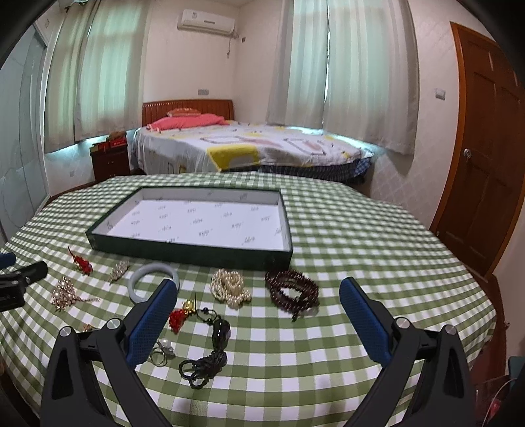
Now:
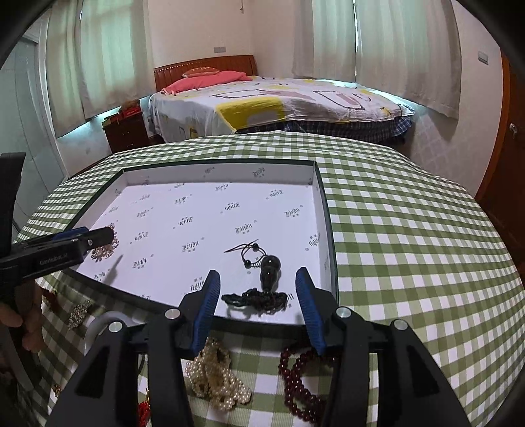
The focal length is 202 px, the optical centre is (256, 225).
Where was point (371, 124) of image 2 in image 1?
[331, 167]
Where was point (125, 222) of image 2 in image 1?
[150, 220]
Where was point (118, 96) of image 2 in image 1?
[107, 125]
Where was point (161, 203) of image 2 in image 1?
[176, 211]
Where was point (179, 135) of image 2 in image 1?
[166, 170]
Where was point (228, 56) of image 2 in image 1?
[210, 99]
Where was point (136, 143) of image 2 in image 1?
[118, 174]
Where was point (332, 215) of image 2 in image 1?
[290, 220]
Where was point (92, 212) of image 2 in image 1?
[117, 213]
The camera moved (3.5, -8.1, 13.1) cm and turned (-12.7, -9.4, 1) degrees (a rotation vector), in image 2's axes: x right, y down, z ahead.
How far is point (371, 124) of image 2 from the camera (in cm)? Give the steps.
Match in image 1: (331, 167)
Lens distortion: too large to triangulate
Estimated depth ≈ 80.7 cm
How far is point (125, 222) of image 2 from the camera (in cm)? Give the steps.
Match in image 1: (150, 220)
Lens distortion: too large to triangulate
Estimated depth ≈ 23.7 cm
